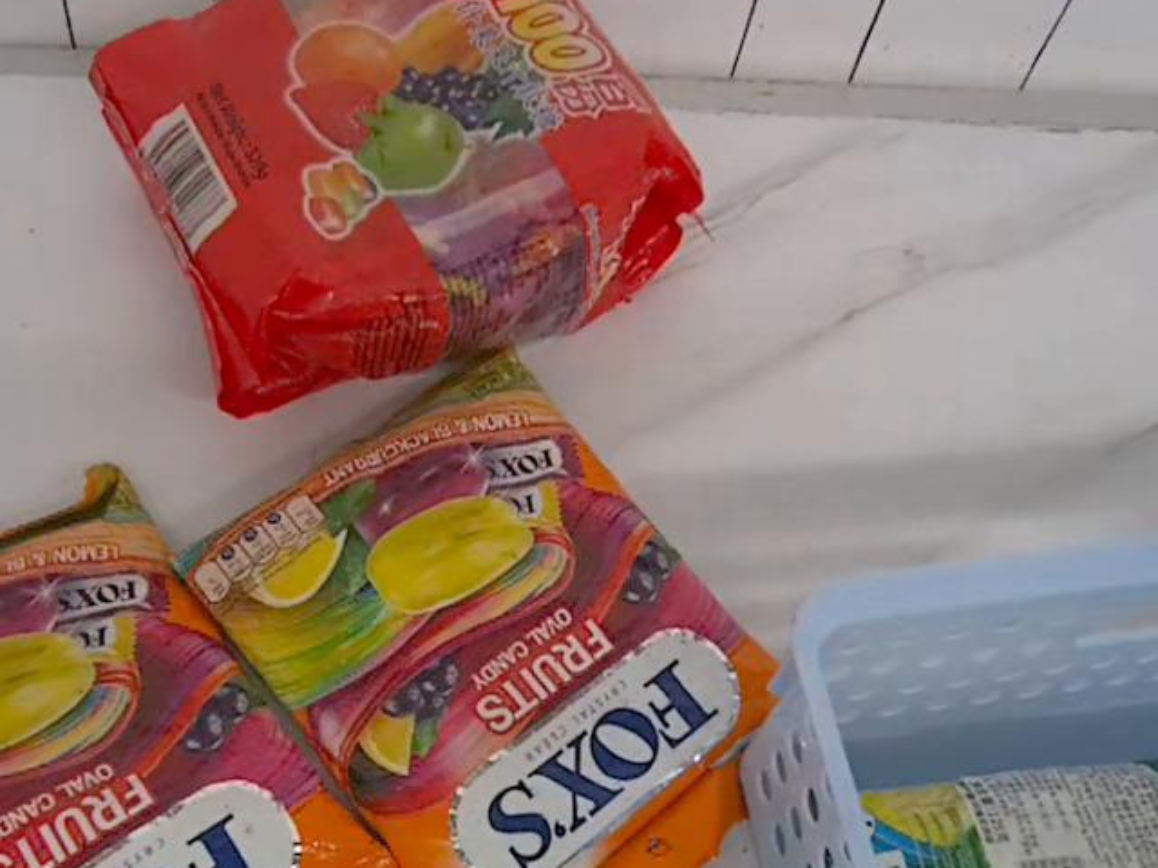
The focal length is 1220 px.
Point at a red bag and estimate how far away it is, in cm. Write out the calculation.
Location: (406, 156)
Endpoints: (176, 245), (627, 66)
Size in the image = √((627 − 176)² + (245 − 66)²) = 485 px
Real size ≈ 15.1 cm
Depth = focal length × real size ÷ size in the image = 1220 × 15.1 ÷ 485 = 38.0 cm
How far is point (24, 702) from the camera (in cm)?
32.7
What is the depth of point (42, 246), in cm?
42.0
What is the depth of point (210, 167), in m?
0.370
